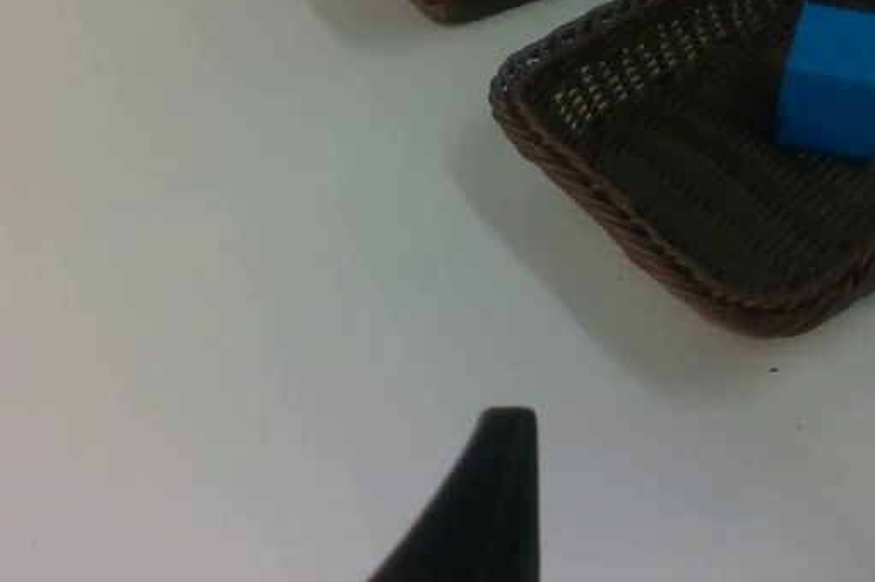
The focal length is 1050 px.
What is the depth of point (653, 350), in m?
0.462
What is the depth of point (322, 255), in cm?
50.3
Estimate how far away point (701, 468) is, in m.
0.426
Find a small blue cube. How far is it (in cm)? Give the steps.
Location: (843, 69)
Edge pixels: (826, 153), (855, 10)
Span in pixels = sqrt((855 - 826)^2 + (153 - 10)^2) = 146 px
True span: about 6.9 cm
Distance = focal length * true span / span in pixels = 1050 * 6.9 / 146 = 49.6 cm
